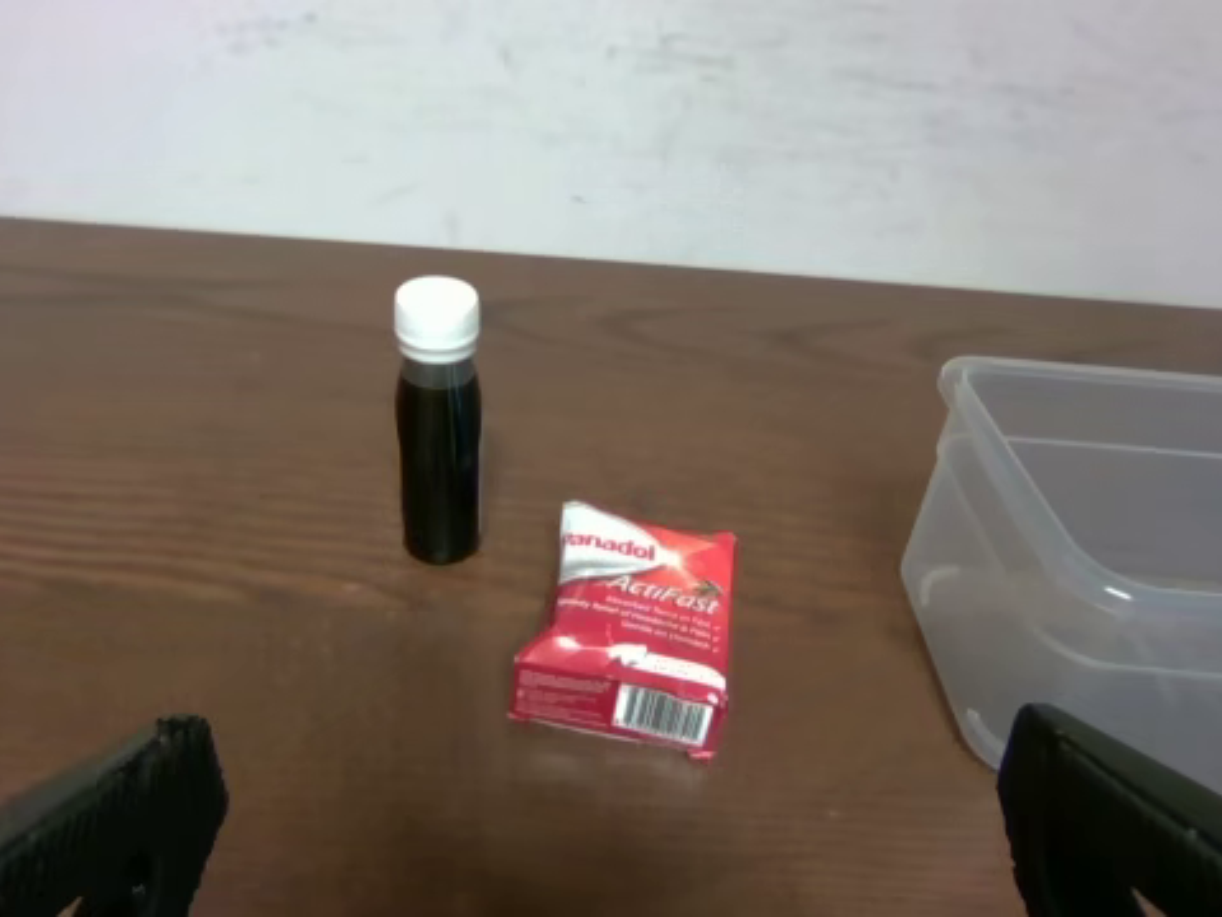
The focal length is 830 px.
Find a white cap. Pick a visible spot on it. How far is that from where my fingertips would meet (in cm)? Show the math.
Where the fingertips would meet: at (581, 753), depth ≈ 9.5 cm
White cap: at (436, 301), depth ≈ 28.9 cm
Ahead = object depth - fingertip depth = 28.9 - 9.5 = 19.4 cm
Right of the fingertips ≈ -5.3 cm
Down from the fingertips ≈ -8.9 cm
Total distance = sqrt(ahead^2 + right^2 + down^2) = sqrt(19.4^2 + (-5.3)^2 + (-8.9)^2) = 22.0 cm
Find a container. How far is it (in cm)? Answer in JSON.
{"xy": [1154, 559], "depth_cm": 37.1}
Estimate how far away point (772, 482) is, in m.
0.405
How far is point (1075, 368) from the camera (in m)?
0.323
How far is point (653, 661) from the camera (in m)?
0.268
